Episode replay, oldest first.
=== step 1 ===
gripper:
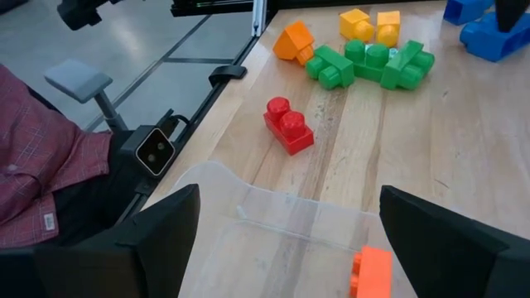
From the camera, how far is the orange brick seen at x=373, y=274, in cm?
16.5 centimetres

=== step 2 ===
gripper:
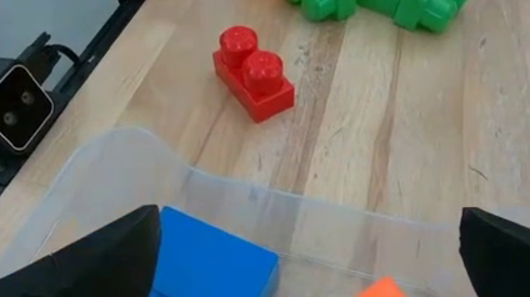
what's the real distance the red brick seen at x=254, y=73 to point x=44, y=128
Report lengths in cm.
15.1 centimetres

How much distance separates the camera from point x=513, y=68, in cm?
30.0 centimetres

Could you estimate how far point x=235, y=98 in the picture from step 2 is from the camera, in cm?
29.4 centimetres

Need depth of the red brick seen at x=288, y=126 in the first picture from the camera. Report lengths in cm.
28.2 centimetres

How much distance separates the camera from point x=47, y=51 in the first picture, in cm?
275.0 centimetres

